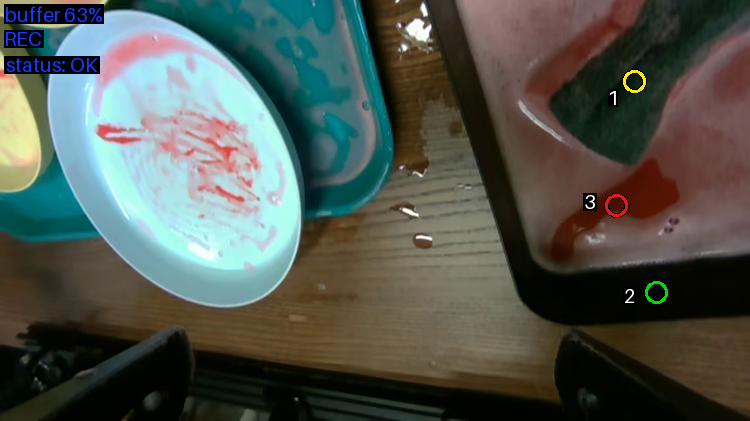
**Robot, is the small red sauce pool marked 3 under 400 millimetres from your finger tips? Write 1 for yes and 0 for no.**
1

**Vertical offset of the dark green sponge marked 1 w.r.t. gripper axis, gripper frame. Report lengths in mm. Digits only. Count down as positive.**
-57

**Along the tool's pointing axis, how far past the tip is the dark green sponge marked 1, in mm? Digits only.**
73

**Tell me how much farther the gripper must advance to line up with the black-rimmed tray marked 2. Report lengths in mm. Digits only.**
78

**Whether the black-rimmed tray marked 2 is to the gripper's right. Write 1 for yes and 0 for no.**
1

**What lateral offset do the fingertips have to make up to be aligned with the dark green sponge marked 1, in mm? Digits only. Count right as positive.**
95

